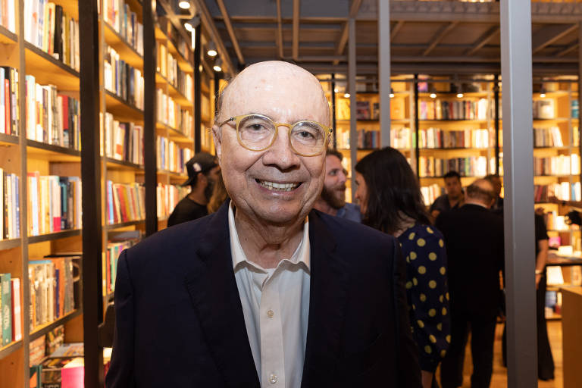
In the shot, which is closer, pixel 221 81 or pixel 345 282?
pixel 345 282

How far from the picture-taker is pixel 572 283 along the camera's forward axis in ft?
22.3

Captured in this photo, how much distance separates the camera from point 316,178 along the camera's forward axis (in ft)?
3.22

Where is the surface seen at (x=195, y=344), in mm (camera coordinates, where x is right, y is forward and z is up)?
(-200, 942, -317)

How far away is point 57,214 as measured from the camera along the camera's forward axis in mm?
2342

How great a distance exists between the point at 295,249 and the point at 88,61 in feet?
5.28

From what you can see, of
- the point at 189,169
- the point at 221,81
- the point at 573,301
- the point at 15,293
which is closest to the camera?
the point at 15,293

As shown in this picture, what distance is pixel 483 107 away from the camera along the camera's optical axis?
743 cm

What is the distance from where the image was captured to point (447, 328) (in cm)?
196

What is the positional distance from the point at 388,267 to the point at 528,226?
0.65m

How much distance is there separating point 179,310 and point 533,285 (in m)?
1.14

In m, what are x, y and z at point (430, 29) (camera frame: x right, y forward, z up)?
(1.89, 6.05, 2.22)

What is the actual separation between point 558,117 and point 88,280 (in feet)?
25.4

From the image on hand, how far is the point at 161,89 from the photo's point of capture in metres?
4.45

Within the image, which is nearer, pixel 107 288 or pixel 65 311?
pixel 65 311

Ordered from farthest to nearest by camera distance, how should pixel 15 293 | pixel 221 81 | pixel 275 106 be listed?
1. pixel 221 81
2. pixel 15 293
3. pixel 275 106

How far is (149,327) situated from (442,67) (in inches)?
290

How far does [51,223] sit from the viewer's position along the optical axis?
89.8 inches

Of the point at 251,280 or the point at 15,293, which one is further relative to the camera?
the point at 15,293

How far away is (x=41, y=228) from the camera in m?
2.18

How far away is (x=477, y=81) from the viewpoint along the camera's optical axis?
24.3ft

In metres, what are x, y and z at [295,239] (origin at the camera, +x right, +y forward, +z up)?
(0.01, 1.10, -0.11)

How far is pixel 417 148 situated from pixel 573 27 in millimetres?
2625
